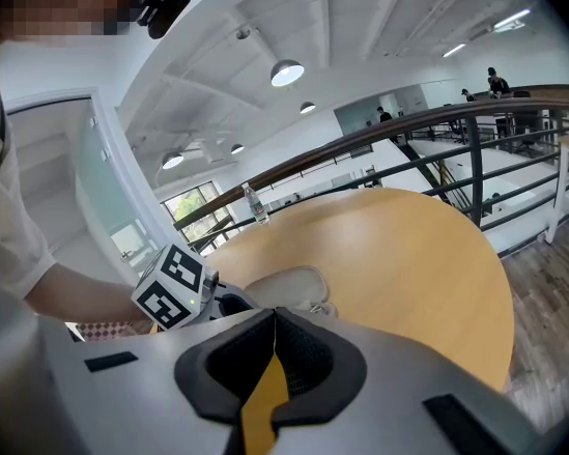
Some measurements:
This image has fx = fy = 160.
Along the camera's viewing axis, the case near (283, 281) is 29.0 cm out.
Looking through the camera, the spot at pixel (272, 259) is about 47.1 cm away.
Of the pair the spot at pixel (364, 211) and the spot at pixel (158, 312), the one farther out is the spot at pixel (364, 211).
